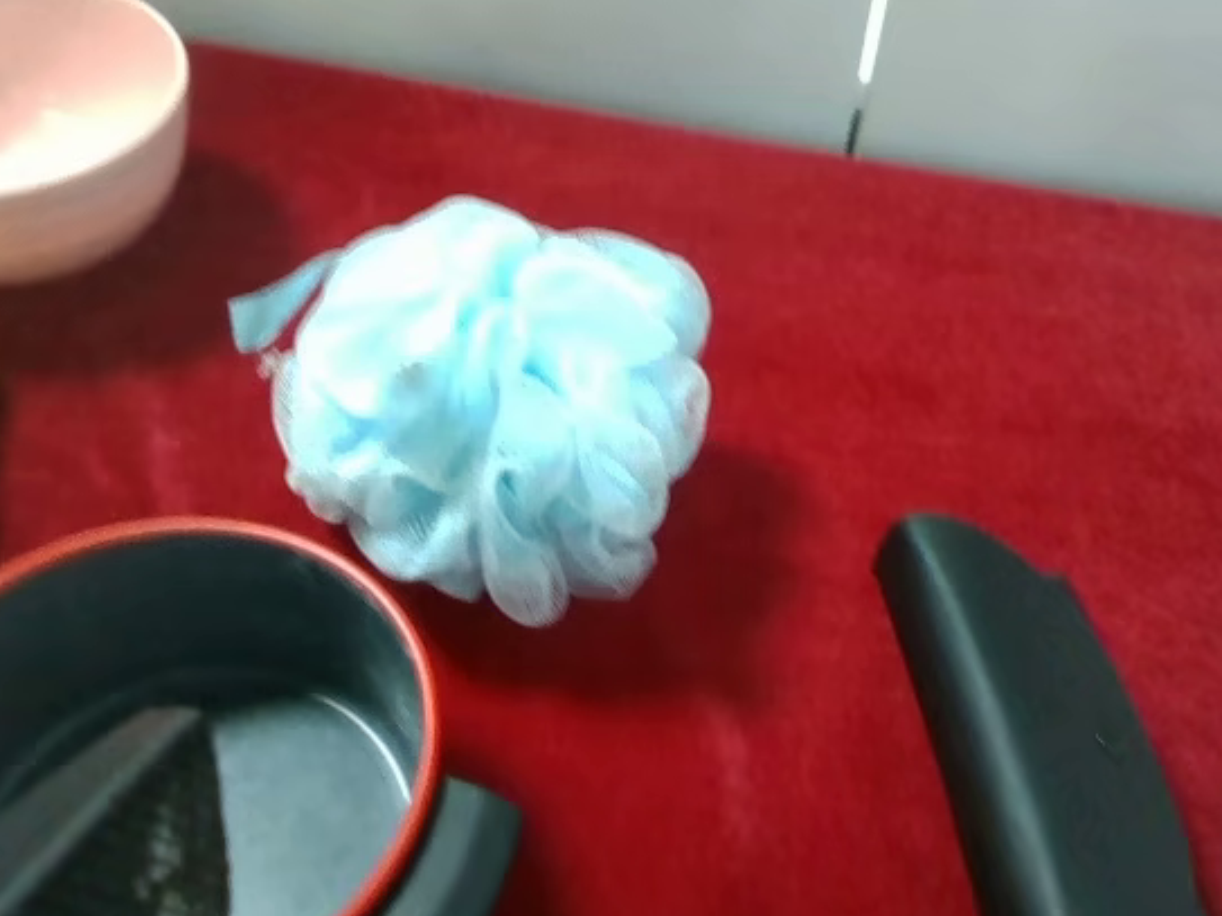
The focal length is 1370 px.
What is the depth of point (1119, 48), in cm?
62.9
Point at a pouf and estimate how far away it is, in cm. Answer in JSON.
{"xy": [500, 401], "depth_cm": 40.6}
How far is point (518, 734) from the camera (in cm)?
43.8
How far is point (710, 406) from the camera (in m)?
0.54
